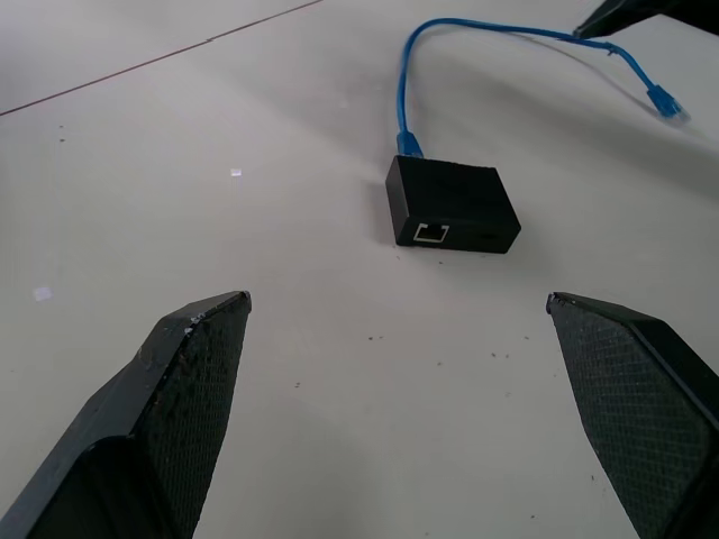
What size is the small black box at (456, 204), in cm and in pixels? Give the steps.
Real size ~ 5.3 cm
Edge pixels: (388, 199), (513, 209)
Size in pixels = sqrt((513 - 388)**2 + (209 - 199)**2) = 125 px
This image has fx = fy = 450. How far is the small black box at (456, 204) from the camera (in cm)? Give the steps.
Distance = focal length * real size / size in pixels = 450 * 5.3 / 125 = 19.1 cm
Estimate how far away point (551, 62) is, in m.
0.32
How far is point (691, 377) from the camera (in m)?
0.06
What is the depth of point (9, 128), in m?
0.17
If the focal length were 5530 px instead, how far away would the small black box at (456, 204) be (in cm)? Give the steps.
Distance = focal length * real size / size in pixels = 5530 * 5.3 / 125 = 234.5 cm
